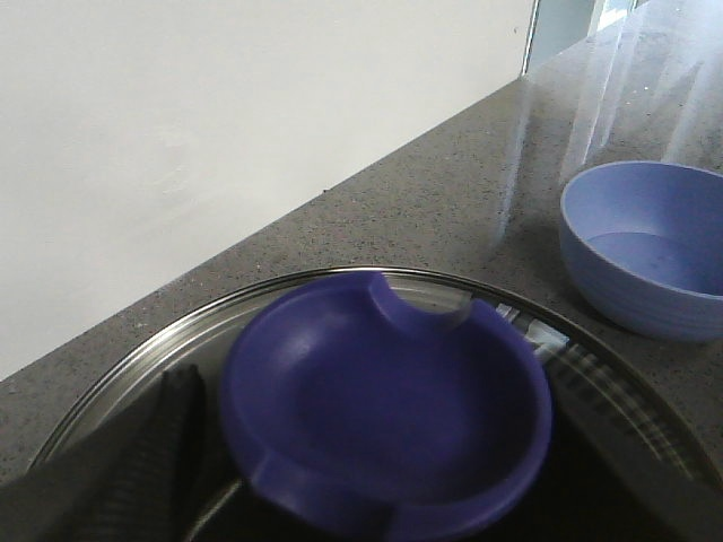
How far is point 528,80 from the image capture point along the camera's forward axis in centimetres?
69.4

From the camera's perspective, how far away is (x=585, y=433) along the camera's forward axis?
0.094 m

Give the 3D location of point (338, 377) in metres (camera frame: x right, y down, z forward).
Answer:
(-0.005, 0.026, 0.112)

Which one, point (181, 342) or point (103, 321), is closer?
point (181, 342)

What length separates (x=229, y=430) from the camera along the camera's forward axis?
0.097 m

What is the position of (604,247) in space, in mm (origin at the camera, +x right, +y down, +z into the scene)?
(177, 0, 408)

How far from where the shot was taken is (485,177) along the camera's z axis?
522 mm

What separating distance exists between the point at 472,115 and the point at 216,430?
20.55 inches

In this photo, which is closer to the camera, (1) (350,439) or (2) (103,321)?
(1) (350,439)

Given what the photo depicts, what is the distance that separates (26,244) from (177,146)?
4.22 inches

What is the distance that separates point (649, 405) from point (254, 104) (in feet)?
1.071

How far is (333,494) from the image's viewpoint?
0.090 m

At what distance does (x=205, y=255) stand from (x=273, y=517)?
11.99 inches

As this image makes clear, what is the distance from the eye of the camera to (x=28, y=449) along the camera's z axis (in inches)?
12.01

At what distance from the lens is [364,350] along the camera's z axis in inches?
4.58

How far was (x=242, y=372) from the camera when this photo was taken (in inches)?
4.18

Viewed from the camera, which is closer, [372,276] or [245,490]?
[372,276]
